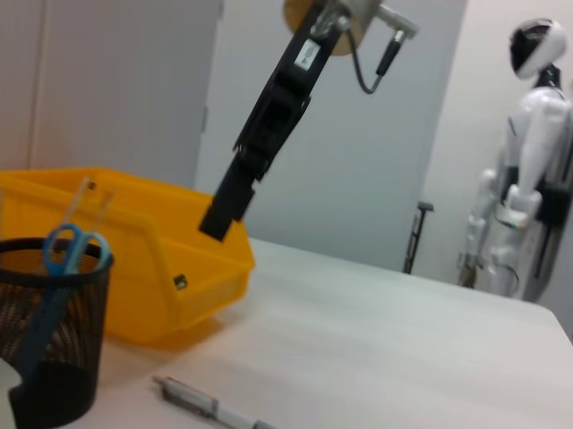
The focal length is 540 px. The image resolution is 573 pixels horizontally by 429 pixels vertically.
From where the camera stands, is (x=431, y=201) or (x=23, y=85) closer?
(x=23, y=85)

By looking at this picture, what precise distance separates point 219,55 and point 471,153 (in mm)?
1800

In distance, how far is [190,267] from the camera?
0.578 meters

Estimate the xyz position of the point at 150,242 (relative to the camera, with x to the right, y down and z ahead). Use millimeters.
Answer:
(-105, 21, 443)

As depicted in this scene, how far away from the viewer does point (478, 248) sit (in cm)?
225.8

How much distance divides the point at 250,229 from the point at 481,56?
6.001 ft

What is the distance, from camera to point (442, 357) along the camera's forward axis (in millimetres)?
559

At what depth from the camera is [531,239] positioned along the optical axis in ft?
6.400

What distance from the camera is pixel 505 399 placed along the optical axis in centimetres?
49.1

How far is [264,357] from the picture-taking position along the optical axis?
0.495 m

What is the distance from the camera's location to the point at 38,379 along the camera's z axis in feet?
1.139

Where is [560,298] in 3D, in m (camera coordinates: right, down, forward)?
(0.980, 0.288, 1.936)

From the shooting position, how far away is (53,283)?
0.336m

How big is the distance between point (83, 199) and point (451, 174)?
2.228 meters

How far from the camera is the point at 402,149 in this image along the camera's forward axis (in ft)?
3.089

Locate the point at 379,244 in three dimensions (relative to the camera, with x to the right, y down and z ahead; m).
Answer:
(0.175, 0.050, 0.973)

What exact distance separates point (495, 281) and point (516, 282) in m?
0.085

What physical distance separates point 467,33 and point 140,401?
2377 millimetres

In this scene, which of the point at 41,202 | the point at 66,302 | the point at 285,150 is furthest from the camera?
the point at 285,150

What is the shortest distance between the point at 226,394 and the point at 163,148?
48.5cm

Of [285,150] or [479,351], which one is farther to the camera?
[285,150]

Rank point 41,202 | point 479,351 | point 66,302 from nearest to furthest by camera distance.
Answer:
point 66,302 < point 41,202 < point 479,351
